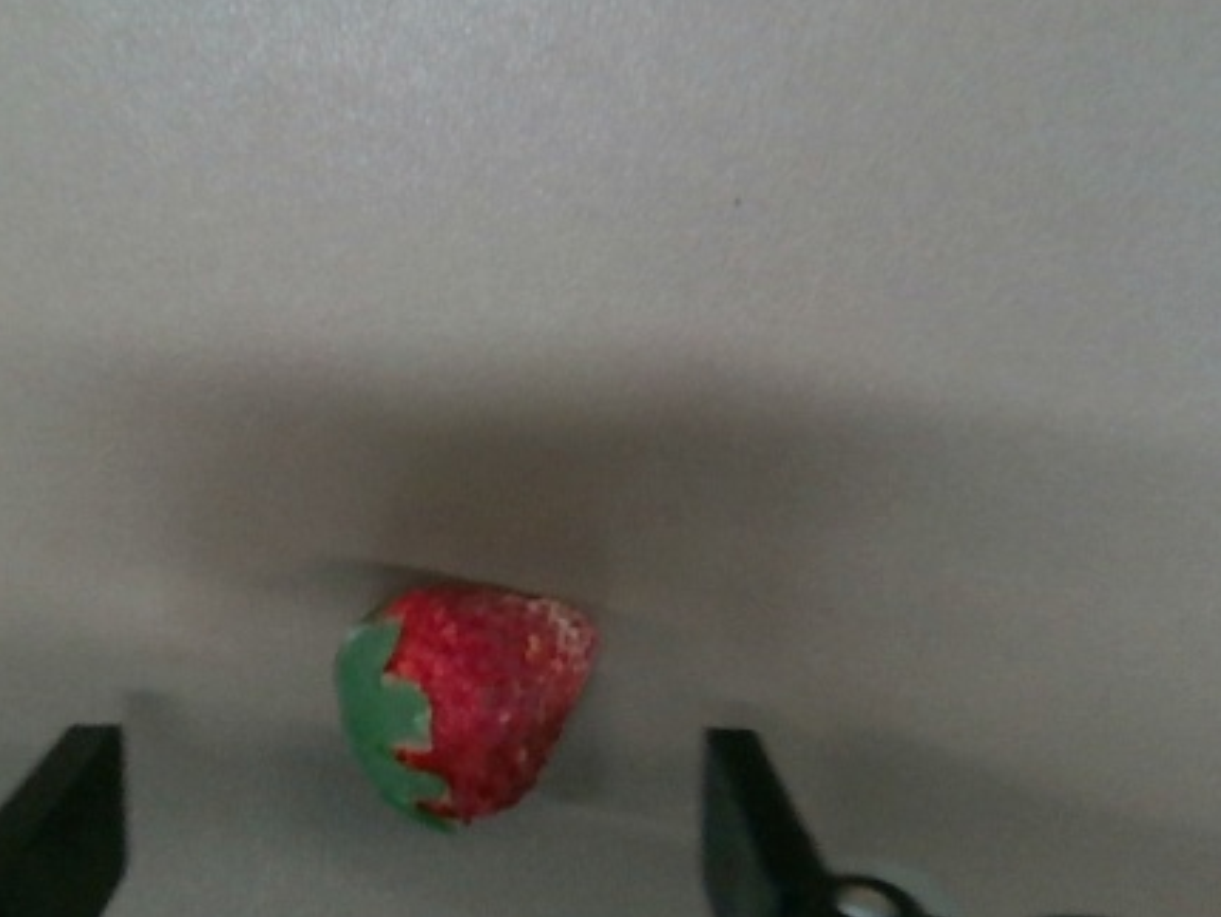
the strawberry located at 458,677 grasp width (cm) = 3.0
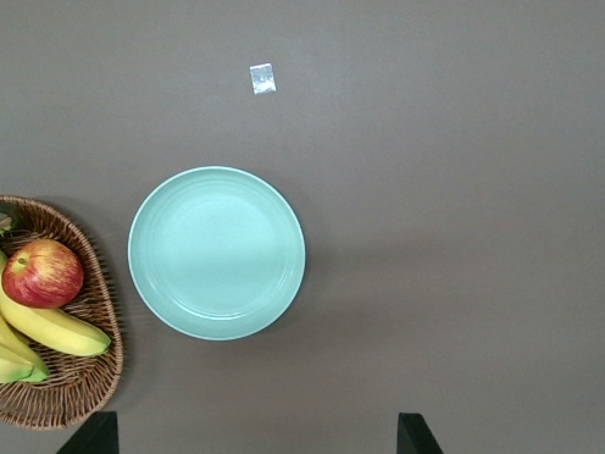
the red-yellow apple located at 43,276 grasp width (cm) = 7.7
